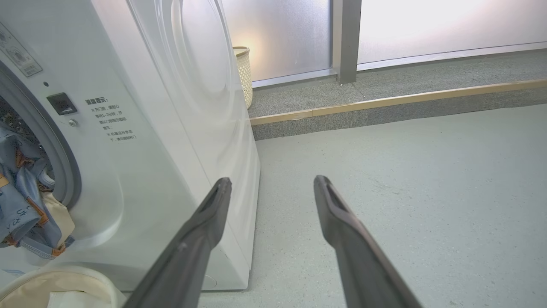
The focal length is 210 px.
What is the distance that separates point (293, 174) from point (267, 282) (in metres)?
0.392

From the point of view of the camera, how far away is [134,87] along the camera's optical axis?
7.70 inches

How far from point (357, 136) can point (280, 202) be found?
0.485m

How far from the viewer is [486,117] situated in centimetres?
89.6

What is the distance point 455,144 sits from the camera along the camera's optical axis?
2.616 ft

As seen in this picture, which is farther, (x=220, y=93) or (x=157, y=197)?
(x=220, y=93)

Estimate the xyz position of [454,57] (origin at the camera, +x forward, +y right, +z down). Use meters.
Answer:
(1.071, 0.974, -0.508)

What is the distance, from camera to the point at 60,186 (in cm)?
29.9

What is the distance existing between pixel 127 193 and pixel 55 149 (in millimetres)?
103

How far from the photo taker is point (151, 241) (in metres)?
0.342

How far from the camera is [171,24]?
0.860 feet

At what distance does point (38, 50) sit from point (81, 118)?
0.254ft

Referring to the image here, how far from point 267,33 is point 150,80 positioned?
0.987m

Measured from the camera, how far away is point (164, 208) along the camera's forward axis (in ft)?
0.958

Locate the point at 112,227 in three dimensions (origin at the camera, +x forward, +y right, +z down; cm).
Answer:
(33.4, -25.6, 12.0)

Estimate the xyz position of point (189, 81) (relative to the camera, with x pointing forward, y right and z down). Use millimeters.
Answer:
(300, -116, -101)

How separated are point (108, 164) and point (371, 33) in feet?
4.049

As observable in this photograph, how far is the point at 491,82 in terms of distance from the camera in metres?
0.894

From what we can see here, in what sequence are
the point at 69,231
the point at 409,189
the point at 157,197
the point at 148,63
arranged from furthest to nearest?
the point at 409,189
the point at 69,231
the point at 157,197
the point at 148,63

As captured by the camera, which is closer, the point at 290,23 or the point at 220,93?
the point at 220,93

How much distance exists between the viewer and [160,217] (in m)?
0.304

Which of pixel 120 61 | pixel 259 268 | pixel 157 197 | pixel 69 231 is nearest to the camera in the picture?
pixel 120 61

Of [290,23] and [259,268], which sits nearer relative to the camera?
[259,268]
